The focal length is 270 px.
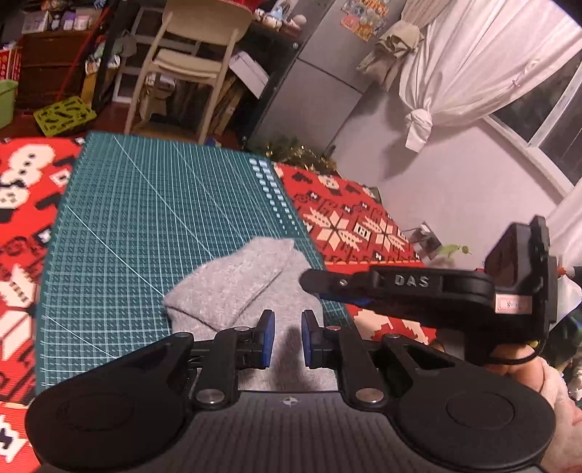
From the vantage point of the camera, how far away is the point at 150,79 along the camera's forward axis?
3.602 ft

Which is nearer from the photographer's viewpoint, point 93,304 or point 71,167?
point 93,304

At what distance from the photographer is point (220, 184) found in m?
0.337

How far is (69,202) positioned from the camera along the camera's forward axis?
20.1 centimetres

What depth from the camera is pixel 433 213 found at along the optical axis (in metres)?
1.168

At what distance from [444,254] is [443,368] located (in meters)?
1.202

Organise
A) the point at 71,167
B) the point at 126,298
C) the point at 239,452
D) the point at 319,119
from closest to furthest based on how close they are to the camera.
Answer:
the point at 239,452, the point at 126,298, the point at 71,167, the point at 319,119

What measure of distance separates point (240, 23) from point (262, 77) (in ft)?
1.793

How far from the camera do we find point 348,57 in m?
1.174

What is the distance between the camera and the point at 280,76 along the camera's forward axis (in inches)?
48.30

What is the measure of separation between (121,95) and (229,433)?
6.255 ft

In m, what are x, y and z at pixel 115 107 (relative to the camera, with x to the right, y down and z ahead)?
(-1.060, -0.886, 1.198)

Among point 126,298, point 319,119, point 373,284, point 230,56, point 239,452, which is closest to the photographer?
point 239,452

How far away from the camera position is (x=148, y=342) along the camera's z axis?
17.2 centimetres

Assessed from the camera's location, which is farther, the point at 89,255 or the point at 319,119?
the point at 319,119

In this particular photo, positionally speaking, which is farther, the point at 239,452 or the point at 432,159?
the point at 432,159

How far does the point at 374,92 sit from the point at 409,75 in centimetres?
31.6

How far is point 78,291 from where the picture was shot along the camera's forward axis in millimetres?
162

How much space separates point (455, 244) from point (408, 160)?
1.644 feet

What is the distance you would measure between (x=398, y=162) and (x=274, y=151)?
0.669 meters

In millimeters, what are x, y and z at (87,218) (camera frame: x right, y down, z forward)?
(-195, -35, 204)

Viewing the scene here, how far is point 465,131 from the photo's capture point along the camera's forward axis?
0.986 m

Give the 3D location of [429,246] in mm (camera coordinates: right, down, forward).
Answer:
(644, -39, 1153)
